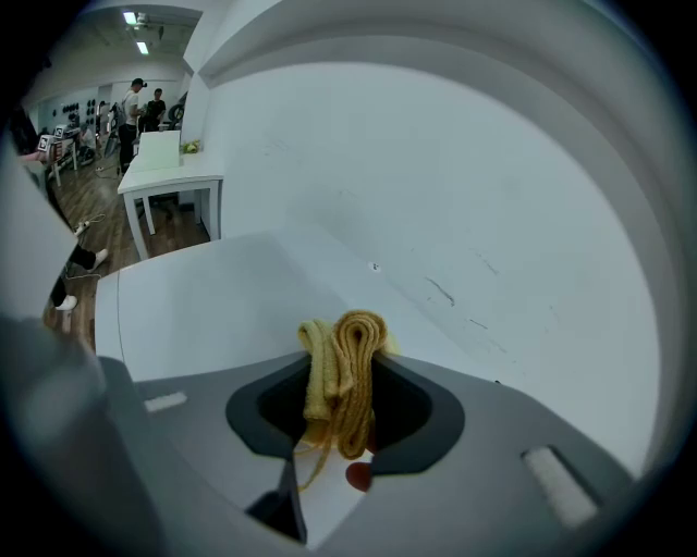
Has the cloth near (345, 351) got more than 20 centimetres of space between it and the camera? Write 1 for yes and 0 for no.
0

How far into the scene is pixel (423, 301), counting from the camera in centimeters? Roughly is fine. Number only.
33

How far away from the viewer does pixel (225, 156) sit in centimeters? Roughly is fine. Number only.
69

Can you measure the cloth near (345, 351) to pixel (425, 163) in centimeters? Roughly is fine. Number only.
32

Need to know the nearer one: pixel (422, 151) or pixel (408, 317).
pixel (422, 151)

